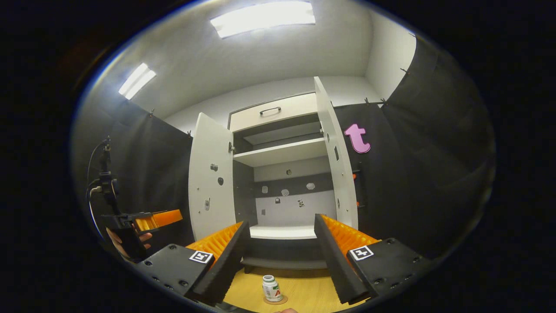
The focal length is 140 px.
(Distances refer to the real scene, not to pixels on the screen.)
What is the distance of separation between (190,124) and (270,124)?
7.446ft

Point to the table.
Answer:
(304,295)

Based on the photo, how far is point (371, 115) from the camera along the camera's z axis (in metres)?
1.02

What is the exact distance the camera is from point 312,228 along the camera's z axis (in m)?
0.69

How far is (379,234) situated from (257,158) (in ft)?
3.76

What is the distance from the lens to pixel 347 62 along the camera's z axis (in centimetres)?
153.2

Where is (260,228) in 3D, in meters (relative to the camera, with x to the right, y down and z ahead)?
(-0.113, 0.495, 0.790)

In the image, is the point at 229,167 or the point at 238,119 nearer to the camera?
the point at 229,167

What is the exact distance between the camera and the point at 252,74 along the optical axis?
1.87 m

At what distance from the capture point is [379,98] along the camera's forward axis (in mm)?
1573

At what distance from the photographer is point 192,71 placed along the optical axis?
4.837 ft

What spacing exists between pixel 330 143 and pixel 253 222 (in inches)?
29.89

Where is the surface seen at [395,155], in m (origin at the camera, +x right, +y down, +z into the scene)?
(0.952, -0.037, 0.845)

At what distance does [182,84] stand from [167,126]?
163.9 centimetres

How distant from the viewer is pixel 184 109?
242.5cm

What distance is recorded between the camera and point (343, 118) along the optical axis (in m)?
1.12

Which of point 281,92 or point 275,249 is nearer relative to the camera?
point 275,249

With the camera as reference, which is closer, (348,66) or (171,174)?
(171,174)
